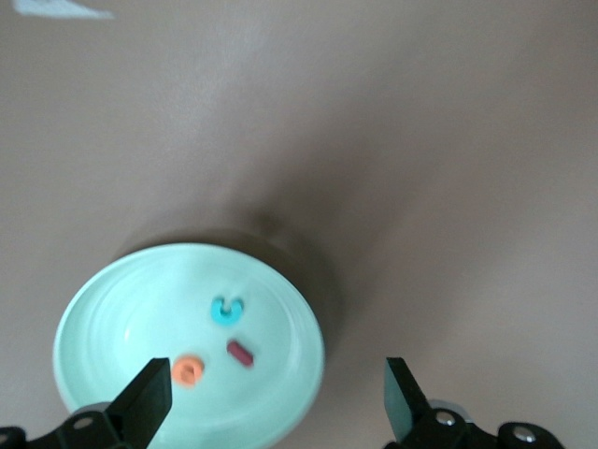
If the end effector travels 6 centimetres straight along where it's pointed, does it stop short of the green plate at 93,318?
Answer: Yes.
